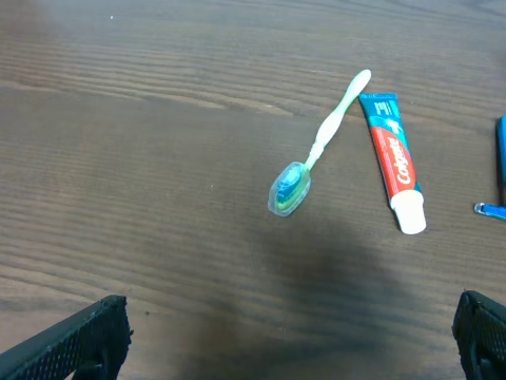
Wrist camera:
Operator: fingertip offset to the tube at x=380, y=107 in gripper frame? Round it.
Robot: 8 centimetres right, 1 centimetre up and 22 centimetres forward
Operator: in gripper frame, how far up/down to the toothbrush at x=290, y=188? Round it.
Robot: 3 centimetres down
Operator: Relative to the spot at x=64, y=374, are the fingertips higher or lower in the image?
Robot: higher
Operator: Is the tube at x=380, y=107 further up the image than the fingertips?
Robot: yes
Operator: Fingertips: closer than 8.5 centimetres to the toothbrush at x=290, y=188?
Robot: no
